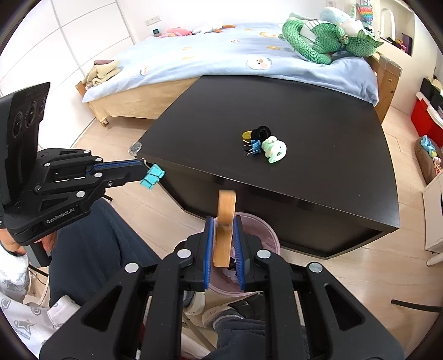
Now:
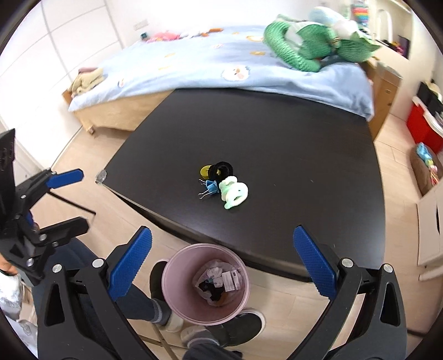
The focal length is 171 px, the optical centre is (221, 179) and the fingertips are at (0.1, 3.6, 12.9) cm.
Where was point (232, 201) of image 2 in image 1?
[275, 156]
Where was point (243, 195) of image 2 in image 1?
[283, 152]
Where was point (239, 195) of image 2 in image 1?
[280, 151]
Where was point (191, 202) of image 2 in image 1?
[236, 160]
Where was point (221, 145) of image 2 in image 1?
[256, 118]
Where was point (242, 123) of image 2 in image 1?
[270, 102]
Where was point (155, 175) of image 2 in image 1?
[197, 141]
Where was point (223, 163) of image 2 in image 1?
[263, 127]
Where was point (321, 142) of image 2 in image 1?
[337, 119]
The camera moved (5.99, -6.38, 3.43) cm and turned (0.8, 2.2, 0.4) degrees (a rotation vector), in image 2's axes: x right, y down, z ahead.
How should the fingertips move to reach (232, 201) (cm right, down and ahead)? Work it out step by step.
In image 1: (275, 156)
Lens distortion: small
With the camera's turn undone = (275, 156) rotated by (-0.8, -2.2, -0.4) degrees = (268, 158)
Disparity in y = 158 - 201 = -43 px
Pixels from centre = 158 - 179 = -21 px
Depth = (focal length * move down - pixels from centre * move ahead) / disparity = (171 * (-6.38) - (-21) * 3.43) / (-43) = (-1090.98 - (-72.03)) / (-43) = -1018.95 / (-43) = 23.7 cm
Right of the camera = (x - centre x) * depth / focal length = (232 - 221) * 23.7 / 171 = 1.5 cm
Down from the camera = (y - centre y) * depth / focal length = (201 - 179) * 23.7 / 171 = 3.0 cm
Offset = (right, down, depth) - fingertips = (1.5, 3.0, 23.7) - (0.1, 3.6, 12.9) = (1.4, -0.6, 10.8) cm
Between the fingers? no
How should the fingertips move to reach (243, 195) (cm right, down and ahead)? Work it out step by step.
In image 1: (283, 152)
Lens distortion: small
With the camera's turn undone = (283, 152) rotated by (-0.8, -2.2, -0.4) degrees = (275, 154)
Disparity in y = 154 - 195 = -41 px
Pixels from centre = 154 - 179 = -25 px
Depth = (focal length * move down - pixels from centre * move ahead) / disparity = (171 * (-6.38) - (-25) * 3.43) / (-41) = (-1090.98 - (-85.75)) / (-41) = -1005.23 / (-41) = 24.5 cm
Right of the camera = (x - centre x) * depth / focal length = (243 - 221) * 24.5 / 171 = 3.2 cm
Down from the camera = (y - centre y) * depth / focal length = (195 - 179) * 24.5 / 171 = 2.3 cm
Offset = (right, down, depth) - fingertips = (3.2, 2.3, 24.5) - (0.1, 3.6, 12.9) = (3.1, -1.3, 11.6) cm
Between the fingers? no
